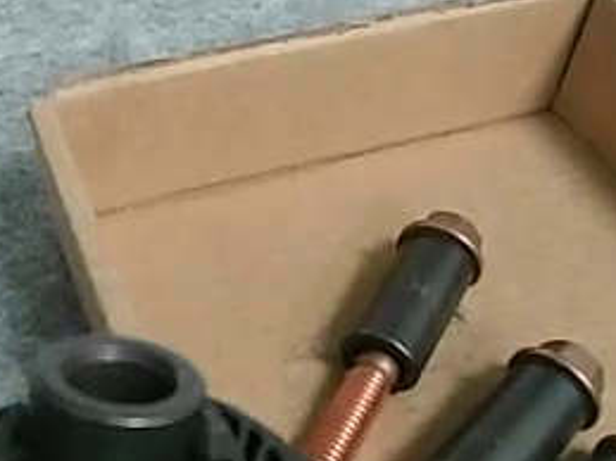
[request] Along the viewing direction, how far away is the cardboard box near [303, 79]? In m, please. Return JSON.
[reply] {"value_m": 0.266}
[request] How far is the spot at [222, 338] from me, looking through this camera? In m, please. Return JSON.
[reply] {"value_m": 0.242}
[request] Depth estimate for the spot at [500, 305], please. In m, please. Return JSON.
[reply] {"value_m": 0.256}
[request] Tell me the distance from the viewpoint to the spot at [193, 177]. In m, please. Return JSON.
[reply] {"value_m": 0.271}
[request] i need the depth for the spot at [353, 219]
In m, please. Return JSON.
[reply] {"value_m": 0.273}
